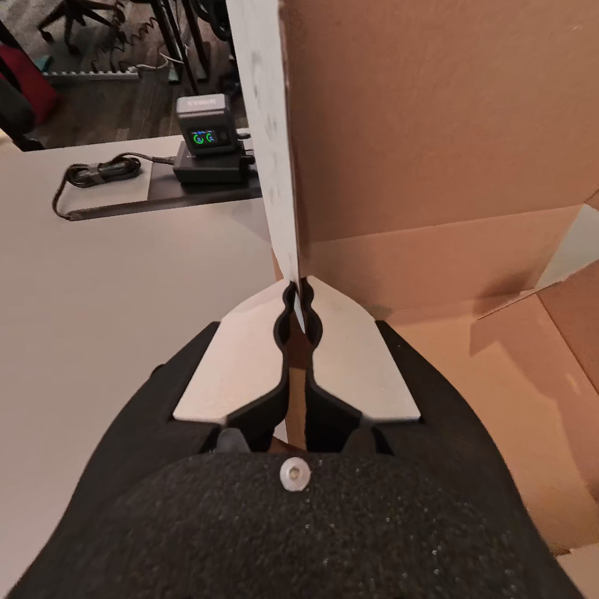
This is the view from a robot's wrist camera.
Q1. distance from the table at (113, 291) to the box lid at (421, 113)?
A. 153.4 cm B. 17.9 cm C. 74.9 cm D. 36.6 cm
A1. D. 36.6 cm

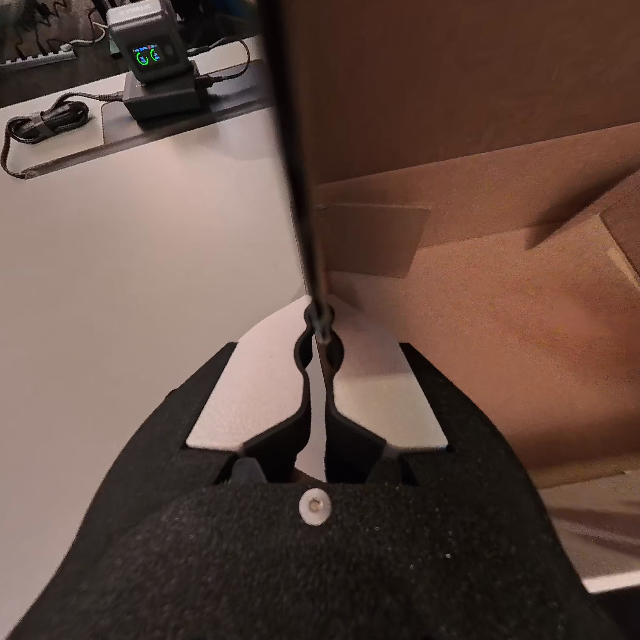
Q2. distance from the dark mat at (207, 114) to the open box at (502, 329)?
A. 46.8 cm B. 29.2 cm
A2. A. 46.8 cm

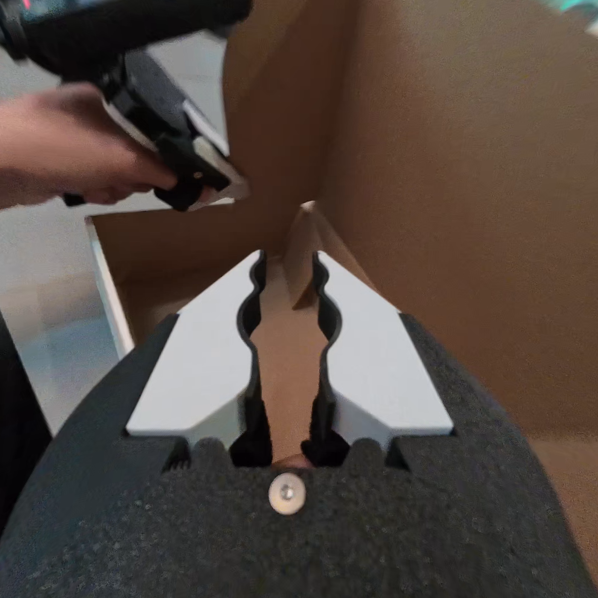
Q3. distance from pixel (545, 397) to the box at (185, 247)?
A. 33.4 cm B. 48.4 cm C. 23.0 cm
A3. A. 33.4 cm

